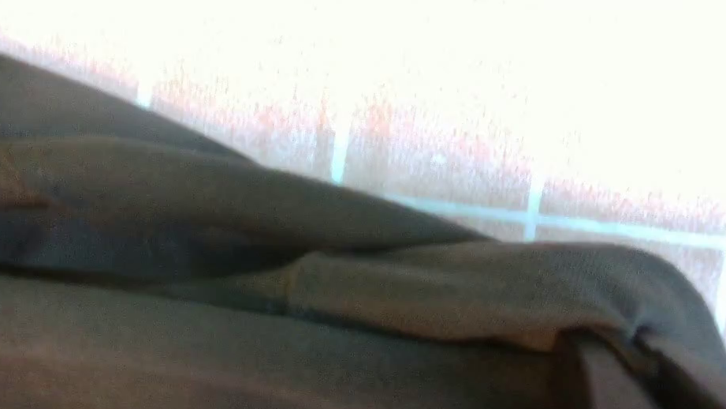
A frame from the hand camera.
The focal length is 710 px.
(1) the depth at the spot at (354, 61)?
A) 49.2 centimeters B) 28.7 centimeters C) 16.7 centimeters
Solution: C
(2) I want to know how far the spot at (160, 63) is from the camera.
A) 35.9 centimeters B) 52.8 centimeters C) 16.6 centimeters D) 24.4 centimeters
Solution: C
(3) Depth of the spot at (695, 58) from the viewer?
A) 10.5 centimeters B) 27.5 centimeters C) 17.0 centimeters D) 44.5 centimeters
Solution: C
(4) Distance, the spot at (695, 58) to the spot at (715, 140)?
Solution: 2.0 centimeters
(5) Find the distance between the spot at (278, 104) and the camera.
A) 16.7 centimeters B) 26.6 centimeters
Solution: A
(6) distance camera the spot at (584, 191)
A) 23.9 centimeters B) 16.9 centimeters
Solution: B
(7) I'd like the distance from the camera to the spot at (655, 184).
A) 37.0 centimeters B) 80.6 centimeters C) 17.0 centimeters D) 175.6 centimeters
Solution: C
